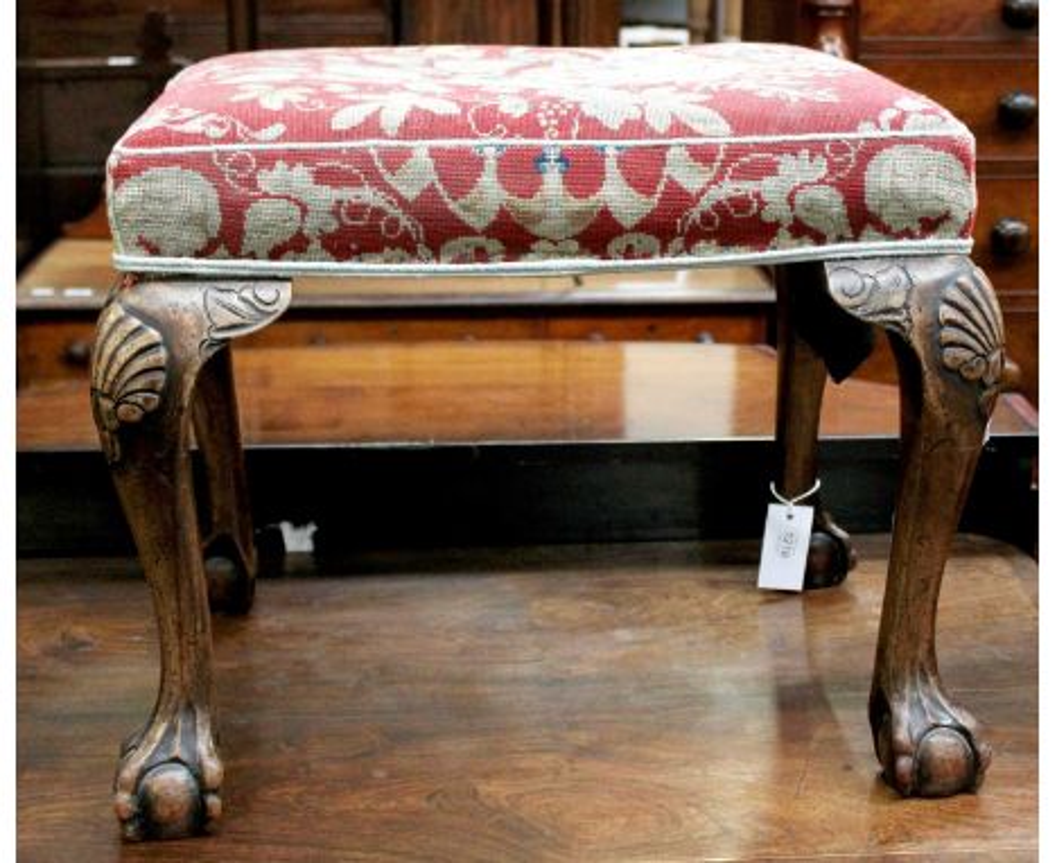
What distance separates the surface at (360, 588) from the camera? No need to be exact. Roughly 212 centimetres.
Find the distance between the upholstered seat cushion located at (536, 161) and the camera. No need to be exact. Roughly 165 centimetres.
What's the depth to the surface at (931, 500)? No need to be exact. Roughly 171 centimetres.
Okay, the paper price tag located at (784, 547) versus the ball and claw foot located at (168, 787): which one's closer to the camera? The ball and claw foot.
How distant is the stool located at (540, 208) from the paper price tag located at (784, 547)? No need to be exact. Roughly 48 centimetres.
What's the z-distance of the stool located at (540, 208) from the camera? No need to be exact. Roughly 165 centimetres.
